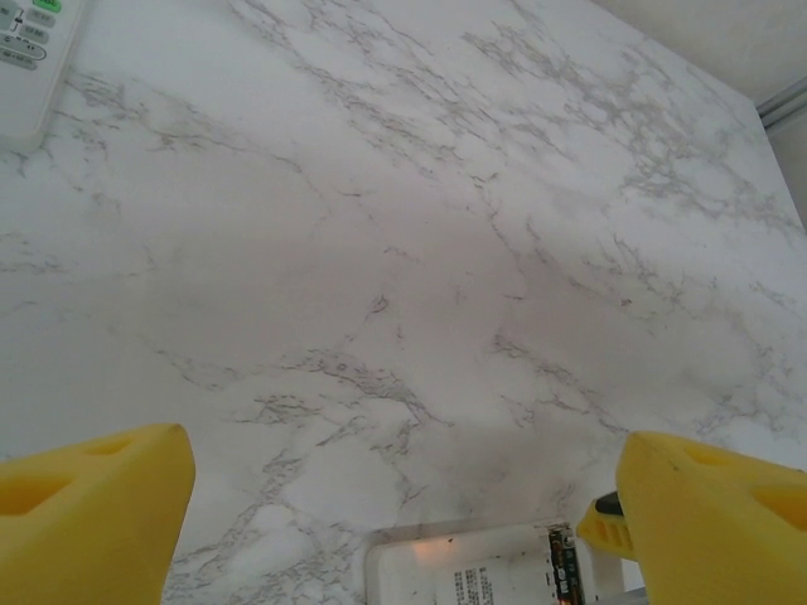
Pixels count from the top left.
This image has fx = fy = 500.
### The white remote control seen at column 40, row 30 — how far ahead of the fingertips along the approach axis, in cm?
20.3 cm or so.

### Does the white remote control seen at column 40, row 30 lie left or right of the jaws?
Pretty sure it's left.

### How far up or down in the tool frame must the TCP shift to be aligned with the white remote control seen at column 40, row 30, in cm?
It's 6.9 cm up.

